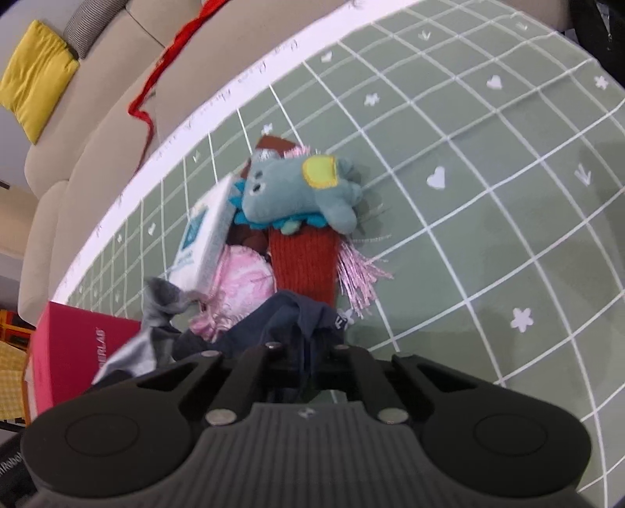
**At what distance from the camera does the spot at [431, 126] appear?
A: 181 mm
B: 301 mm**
A

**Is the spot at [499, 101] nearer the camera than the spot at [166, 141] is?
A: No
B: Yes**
B

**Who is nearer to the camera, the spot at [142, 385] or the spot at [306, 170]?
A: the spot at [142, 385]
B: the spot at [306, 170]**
A

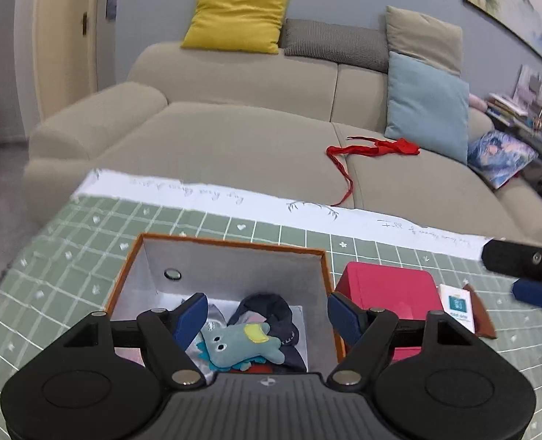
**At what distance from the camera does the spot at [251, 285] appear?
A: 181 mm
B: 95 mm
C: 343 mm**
C

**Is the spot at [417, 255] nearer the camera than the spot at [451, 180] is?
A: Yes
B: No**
A

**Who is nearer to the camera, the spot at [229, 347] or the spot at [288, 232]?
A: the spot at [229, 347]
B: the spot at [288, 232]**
A

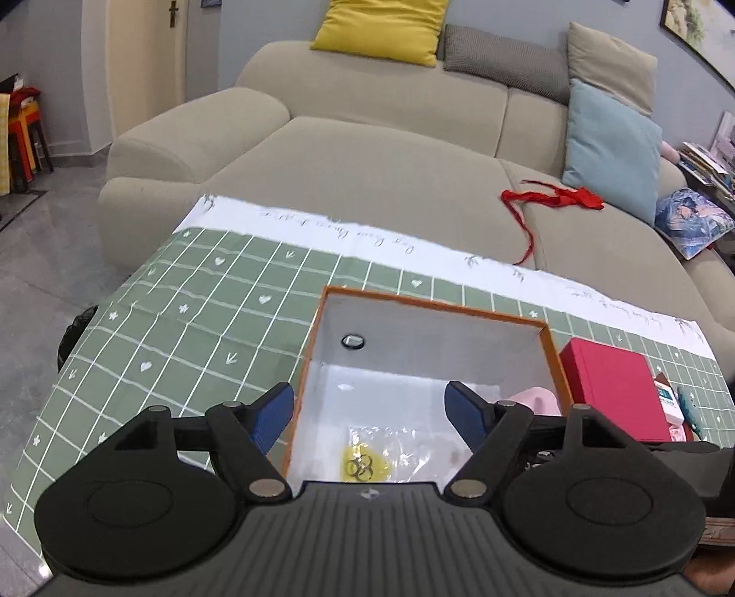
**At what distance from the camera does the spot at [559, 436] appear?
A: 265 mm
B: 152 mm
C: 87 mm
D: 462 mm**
C

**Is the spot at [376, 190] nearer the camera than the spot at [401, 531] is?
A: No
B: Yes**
A

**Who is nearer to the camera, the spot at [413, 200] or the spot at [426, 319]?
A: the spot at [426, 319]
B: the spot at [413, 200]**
A

